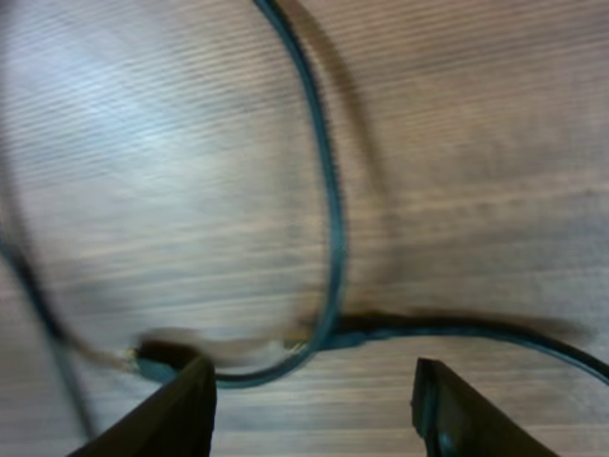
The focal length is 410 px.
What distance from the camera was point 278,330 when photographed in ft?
0.53

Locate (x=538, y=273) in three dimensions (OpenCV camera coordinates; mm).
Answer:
(78, 15, 134)

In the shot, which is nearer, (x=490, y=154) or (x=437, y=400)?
(x=437, y=400)

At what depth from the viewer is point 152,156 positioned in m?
0.15

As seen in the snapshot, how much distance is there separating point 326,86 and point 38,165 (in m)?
0.12

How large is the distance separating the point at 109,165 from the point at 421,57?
115 mm

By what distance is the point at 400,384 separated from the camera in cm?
15.7

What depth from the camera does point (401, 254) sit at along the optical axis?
142 mm

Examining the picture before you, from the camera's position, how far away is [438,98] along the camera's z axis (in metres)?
0.12

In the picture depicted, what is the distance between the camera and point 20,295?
181 millimetres

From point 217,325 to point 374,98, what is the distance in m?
0.10

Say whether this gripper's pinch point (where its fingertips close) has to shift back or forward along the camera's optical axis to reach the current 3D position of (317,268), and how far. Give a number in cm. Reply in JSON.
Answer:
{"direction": "forward", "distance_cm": 5.5}

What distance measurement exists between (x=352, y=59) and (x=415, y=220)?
56 mm

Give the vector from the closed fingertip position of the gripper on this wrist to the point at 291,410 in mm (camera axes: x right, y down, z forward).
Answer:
(-9, 41, 76)

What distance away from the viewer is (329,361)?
160 millimetres

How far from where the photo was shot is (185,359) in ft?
0.57

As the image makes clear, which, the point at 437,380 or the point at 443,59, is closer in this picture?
the point at 437,380

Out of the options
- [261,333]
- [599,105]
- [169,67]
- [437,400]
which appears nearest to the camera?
[437,400]

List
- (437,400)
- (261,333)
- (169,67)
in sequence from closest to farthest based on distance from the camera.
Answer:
(437,400)
(169,67)
(261,333)

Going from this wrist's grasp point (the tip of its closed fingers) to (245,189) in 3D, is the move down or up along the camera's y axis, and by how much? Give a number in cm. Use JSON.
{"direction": "up", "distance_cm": 4.8}

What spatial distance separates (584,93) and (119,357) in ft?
0.65

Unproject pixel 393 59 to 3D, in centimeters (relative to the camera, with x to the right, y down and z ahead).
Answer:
(2.7, -5.2, 12.4)

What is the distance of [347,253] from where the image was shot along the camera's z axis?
146mm

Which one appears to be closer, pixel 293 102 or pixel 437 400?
pixel 437 400

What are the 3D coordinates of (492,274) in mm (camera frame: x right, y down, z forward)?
(64, 16, 137)

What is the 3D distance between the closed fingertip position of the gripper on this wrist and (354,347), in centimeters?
6.4

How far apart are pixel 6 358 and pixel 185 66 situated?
6.32 inches
